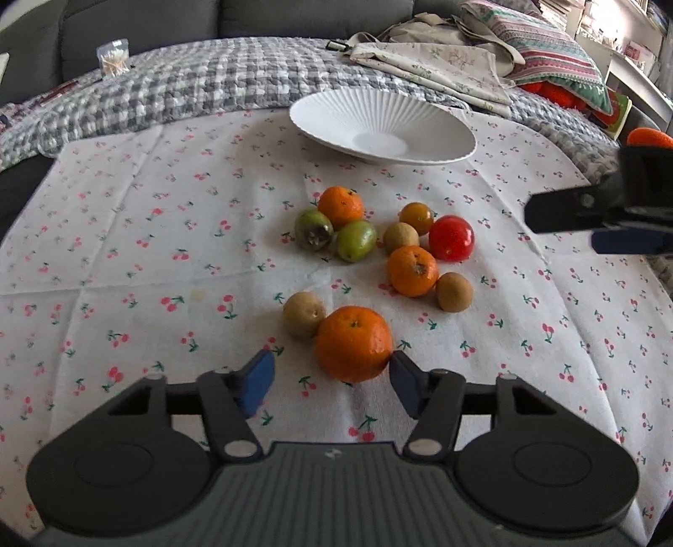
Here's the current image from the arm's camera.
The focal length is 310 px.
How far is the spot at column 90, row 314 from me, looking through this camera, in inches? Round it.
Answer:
~7 inches
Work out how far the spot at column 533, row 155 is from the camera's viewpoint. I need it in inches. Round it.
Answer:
~14 inches
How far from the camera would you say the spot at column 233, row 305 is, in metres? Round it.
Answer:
~0.20 metres
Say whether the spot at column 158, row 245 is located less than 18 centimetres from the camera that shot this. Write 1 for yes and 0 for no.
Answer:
0
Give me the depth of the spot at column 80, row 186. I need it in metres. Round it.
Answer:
~0.28 metres
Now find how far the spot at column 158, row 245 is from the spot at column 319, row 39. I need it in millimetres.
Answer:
~789 millimetres
